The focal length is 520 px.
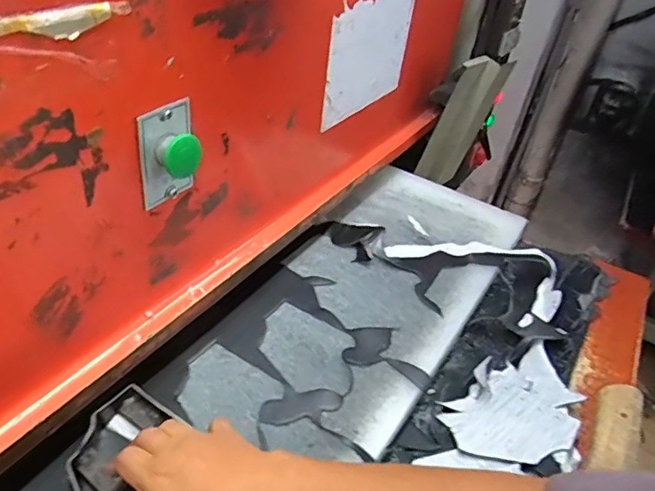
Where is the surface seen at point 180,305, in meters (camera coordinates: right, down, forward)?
(-0.157, 0.065, 0.556)

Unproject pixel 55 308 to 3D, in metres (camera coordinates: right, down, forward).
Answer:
(-0.224, 0.052, 0.429)

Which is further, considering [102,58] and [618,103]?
[618,103]

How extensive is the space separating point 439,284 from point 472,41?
1.806 ft

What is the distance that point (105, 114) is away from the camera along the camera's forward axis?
391 millimetres

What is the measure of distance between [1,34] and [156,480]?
1.007 feet

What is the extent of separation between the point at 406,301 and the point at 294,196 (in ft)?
0.832

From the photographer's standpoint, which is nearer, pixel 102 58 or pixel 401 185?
pixel 102 58

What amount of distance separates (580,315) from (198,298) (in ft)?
1.749

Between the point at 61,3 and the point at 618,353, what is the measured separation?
731 mm

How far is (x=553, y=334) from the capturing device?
0.688 metres

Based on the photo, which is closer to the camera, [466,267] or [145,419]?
[145,419]

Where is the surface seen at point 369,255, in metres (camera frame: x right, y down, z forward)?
(0.061, 0.015, 0.751)

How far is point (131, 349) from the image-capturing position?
507mm

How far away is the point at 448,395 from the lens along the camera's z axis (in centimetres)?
63.3

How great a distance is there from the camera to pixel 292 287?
702 mm

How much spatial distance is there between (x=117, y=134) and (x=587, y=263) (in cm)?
73.3

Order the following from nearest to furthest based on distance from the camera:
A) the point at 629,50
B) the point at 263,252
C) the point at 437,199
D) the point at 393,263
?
the point at 263,252 < the point at 393,263 < the point at 437,199 < the point at 629,50

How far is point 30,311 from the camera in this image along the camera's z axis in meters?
0.410

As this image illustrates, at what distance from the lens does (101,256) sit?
447 millimetres

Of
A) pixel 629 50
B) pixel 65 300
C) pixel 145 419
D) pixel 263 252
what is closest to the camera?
pixel 65 300

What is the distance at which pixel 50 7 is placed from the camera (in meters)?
0.323

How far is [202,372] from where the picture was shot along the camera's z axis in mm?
575
